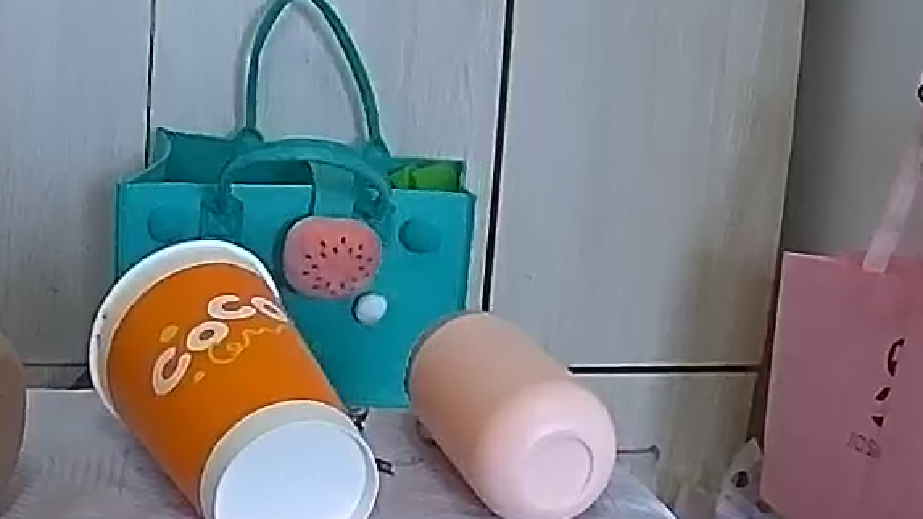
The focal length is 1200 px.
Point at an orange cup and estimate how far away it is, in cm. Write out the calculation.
Pixel: (235, 402)
Edge pixels: (151, 459), (316, 361)
Size in the image = √((316 - 151)² + (459 - 361)²) = 192 px
Actual size ≈ 7.1 cm
Distance from the camera = focal length · actual size / size in the image = 1200 · 7.1 / 192 = 44.4 cm
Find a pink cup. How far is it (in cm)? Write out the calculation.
Pixel: (511, 418)
Edge pixels: (459, 476), (559, 362)
Size in the image = √((559 - 459)² + (476 - 362)²) = 152 px
Actual size ≈ 5.9 cm
Distance from the camera = focal length · actual size / size in the image = 1200 · 5.9 / 152 = 46.6 cm
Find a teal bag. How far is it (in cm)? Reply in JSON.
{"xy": [306, 221], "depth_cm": 96.1}
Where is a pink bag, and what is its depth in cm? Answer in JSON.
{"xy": [888, 431], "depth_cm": 95.1}
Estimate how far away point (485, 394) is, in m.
0.465
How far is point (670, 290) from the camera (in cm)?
129.6
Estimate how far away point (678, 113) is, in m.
1.238
